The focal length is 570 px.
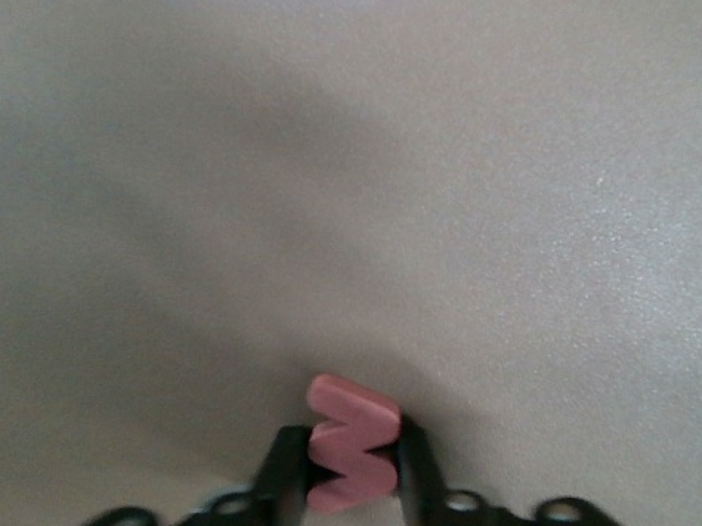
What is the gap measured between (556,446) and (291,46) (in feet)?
0.426

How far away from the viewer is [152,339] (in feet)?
0.539

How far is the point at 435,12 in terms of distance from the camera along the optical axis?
14.6cm

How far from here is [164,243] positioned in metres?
0.161

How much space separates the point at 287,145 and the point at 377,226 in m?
0.033

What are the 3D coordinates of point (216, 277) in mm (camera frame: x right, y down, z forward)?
(-37, 4, 160)

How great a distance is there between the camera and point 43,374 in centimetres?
16.9

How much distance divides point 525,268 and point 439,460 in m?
0.057

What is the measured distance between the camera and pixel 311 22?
15.0 centimetres

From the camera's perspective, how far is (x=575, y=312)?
150 millimetres

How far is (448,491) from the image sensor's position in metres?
0.122

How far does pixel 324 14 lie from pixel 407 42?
2.3cm

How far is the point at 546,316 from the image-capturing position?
15.1cm

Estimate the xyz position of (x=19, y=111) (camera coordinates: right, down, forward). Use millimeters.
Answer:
(-91, -42, 161)

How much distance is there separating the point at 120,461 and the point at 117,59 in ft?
0.369

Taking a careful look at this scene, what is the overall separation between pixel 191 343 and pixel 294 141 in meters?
0.063

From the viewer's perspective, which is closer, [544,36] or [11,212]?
[544,36]

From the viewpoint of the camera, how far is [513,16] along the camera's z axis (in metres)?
0.144

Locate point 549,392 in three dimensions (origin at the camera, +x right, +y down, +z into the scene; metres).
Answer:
(0.054, 0.035, 0.153)
